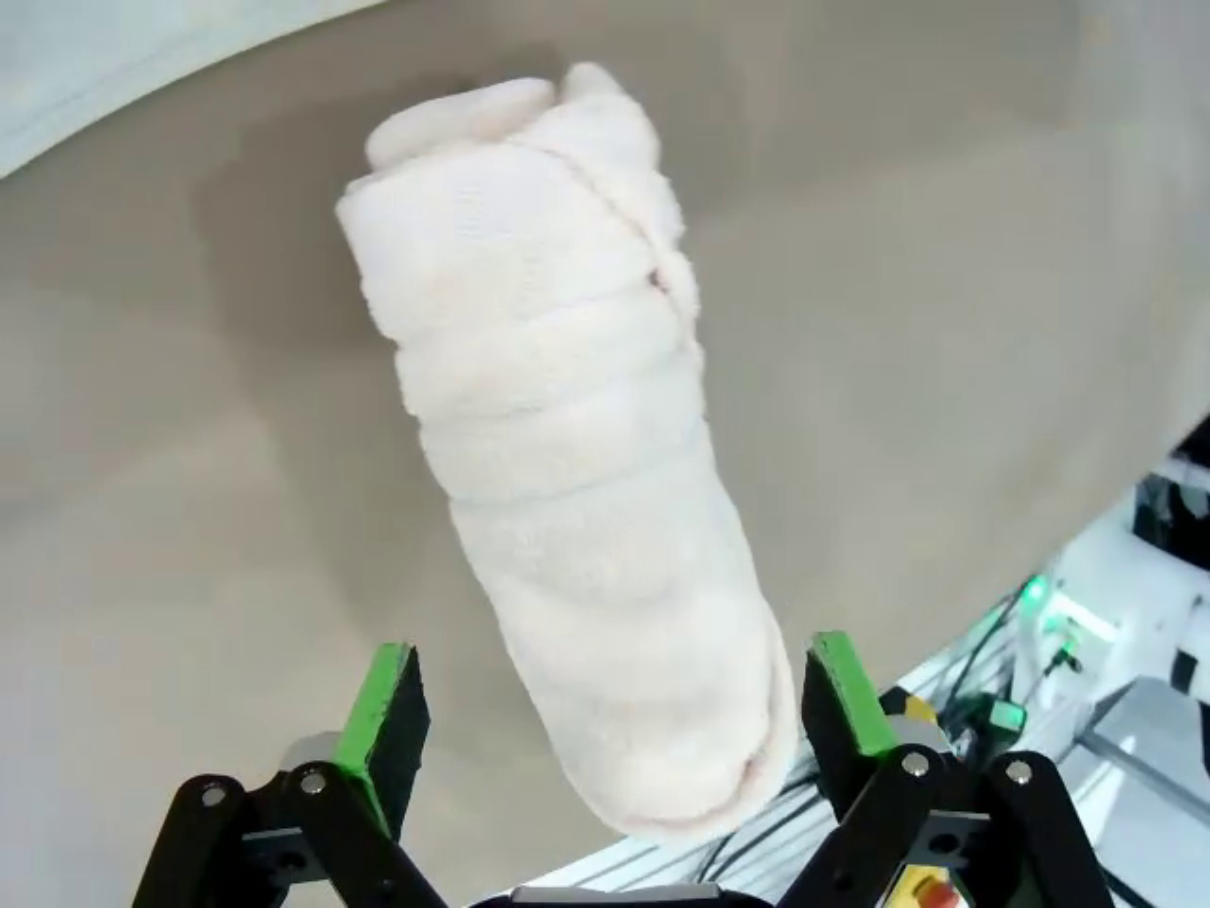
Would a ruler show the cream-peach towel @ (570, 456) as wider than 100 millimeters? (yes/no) no
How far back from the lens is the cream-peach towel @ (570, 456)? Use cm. 15
